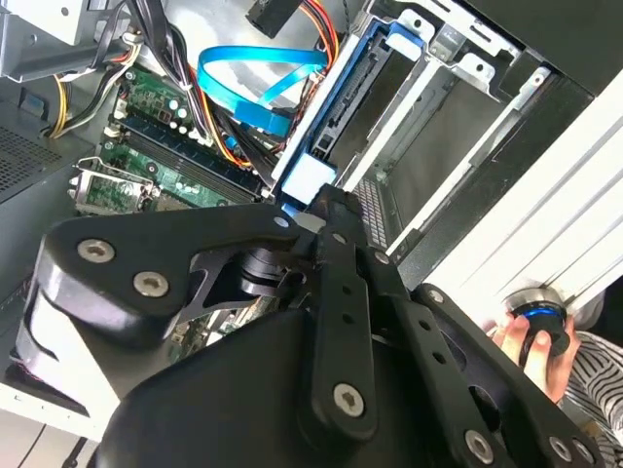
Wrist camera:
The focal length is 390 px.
(1) Let me know the depth of the spot at pixel (307, 268). Reply in plain English.
Solution: Around 10.6 cm.
(2) Order the spot at pixel (469, 37) and the spot at pixel (169, 240) by distance to the camera: which is closest? Reply in plain English.
Solution: The spot at pixel (169, 240), by the look of it.
(3) is the spot at pixel (369, 366) nearer to camera compared to the spot at pixel (442, 244)
Return a boolean.
Solution: True
(4) What is the Euclidean distance between the spot at pixel (469, 37) and the spot at pixel (526, 316)? Reply in plain English.
Solution: My estimate is 35.2 cm.
(5) Where along the depth axis is the spot at pixel (526, 316), counting from the camera? Reply in plain English.
Solution: It's roughly 41.9 cm from the lens.
